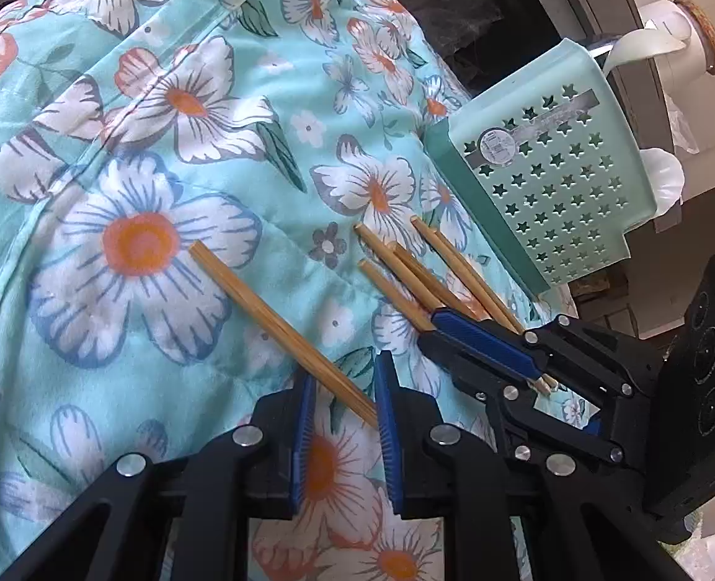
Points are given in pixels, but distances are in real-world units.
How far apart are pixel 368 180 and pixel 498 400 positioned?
0.115 m

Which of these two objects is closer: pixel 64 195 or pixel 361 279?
pixel 64 195

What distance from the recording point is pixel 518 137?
22.6cm

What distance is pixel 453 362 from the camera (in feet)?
0.543

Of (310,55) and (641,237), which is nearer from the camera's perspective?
(310,55)

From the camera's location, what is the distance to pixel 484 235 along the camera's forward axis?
10.99 inches

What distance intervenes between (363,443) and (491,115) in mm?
217

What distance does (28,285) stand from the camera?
0.198ft

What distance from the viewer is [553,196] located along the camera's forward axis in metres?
0.246

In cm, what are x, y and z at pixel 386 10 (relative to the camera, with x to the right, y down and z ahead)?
(2.9, -25.6, 28.0)

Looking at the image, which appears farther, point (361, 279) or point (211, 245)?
point (361, 279)

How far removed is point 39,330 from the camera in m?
0.061

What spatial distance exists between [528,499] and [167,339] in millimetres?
91

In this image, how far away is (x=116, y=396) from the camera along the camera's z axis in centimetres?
7.1

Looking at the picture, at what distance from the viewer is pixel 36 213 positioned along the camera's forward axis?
0.214 ft

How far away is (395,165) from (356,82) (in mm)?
58

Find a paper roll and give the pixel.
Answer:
(678, 32)

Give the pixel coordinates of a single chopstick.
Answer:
[275, 323]

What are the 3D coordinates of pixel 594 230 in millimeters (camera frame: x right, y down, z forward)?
(187, -44, 256)
